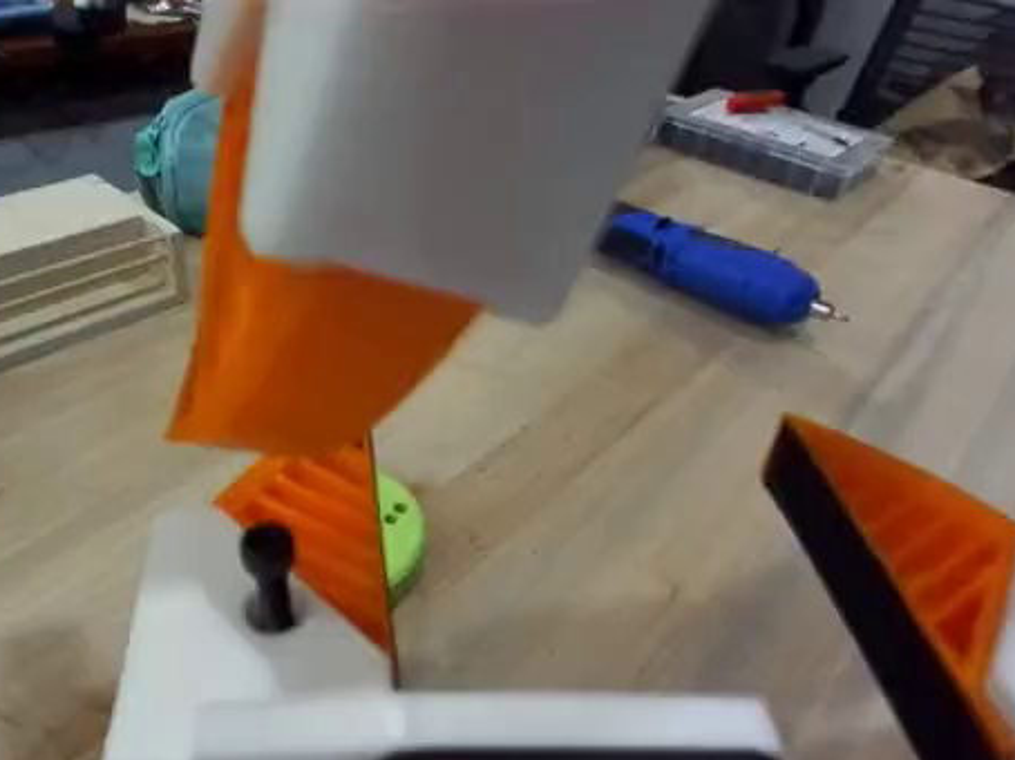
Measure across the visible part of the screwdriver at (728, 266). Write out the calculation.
True span: about 4.3 cm
Edges: (713, 305), (737, 244)
Span in the image = sqrt((737 - 713)^2 + (305 - 244)^2) = 66 px
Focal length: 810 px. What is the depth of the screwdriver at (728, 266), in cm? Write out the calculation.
Distance = focal length * true span / span in the image = 810 * 4.3 / 66 = 52.8 cm
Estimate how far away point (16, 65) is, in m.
1.308
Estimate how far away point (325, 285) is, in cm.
7.7
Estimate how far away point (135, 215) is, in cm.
52.1
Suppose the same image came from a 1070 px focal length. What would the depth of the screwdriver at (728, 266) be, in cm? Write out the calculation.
Distance = focal length * true span / span in the image = 1070 * 4.3 / 66 = 69.7 cm
